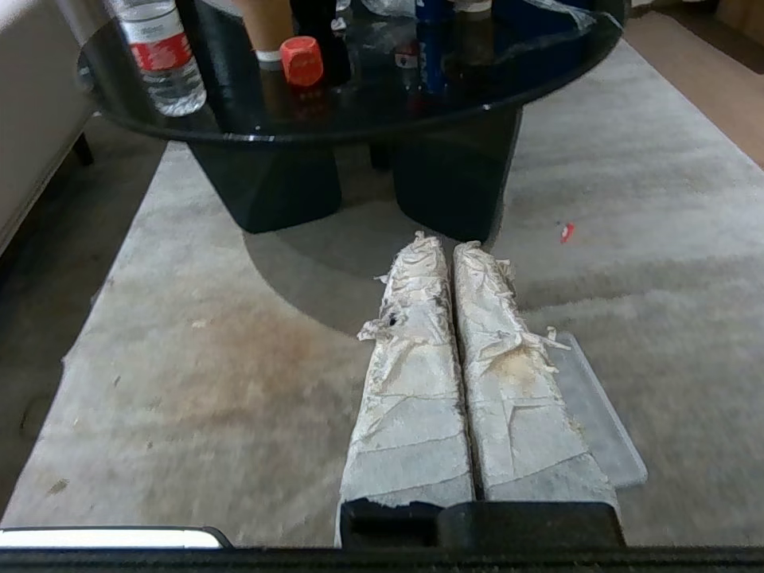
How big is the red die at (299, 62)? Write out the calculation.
Actual span ≈ 5.3 cm
Edges: (282, 66), (321, 58)
Span in pixels = √((321 - 282)² + (66 - 58)²) = 40 px
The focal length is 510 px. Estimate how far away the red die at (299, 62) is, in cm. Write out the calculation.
Depth = focal length · actual span / span in pixels = 510 · 5.3 / 40 = 67.6 cm
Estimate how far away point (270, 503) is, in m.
0.745
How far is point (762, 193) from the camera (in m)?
1.154
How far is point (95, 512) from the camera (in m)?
0.755
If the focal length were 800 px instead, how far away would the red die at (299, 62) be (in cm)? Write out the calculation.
Depth = focal length · actual span / span in pixels = 800 · 5.3 / 40 = 106.0 cm
